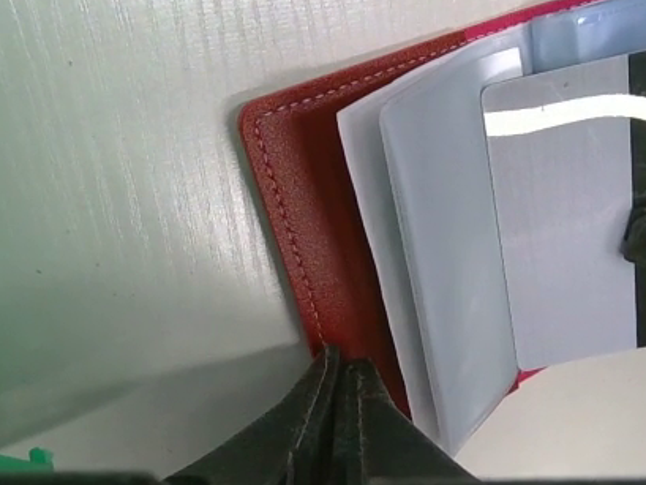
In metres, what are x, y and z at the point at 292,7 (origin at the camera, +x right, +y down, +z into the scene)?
(-0.006, -0.047, 0.128)

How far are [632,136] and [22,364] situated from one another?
0.481 feet

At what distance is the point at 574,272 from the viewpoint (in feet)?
0.54

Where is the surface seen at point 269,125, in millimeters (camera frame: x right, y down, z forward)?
(-11, -24, 131)

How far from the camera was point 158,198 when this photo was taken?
0.415 ft

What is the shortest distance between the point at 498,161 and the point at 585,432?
0.11 meters

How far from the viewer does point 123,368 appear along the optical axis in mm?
132

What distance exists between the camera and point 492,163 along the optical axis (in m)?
0.15

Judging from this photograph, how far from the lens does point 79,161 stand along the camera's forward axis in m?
0.12

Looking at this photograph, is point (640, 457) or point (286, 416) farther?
point (640, 457)

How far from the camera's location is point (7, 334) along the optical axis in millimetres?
120

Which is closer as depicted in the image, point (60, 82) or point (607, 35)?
point (60, 82)

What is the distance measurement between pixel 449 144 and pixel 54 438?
10.6cm

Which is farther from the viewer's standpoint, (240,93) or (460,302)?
(460,302)

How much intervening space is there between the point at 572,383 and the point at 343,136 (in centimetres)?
12.1

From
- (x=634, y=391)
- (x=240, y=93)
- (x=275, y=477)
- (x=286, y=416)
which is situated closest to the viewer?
(x=275, y=477)

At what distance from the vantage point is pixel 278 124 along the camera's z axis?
13.1 cm

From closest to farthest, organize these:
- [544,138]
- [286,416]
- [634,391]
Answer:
[286,416] < [544,138] < [634,391]

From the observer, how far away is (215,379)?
141 mm

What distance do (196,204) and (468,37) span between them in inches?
2.90

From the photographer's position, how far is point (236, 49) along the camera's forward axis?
0.412 feet

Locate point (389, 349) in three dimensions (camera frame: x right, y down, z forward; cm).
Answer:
(1.7, 2.7, 15.6)

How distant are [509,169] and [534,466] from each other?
0.11m
